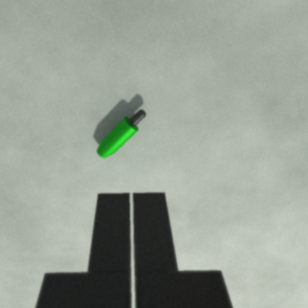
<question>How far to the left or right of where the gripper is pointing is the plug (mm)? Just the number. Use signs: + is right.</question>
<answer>-6</answer>
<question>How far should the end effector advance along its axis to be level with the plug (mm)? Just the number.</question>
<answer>67</answer>
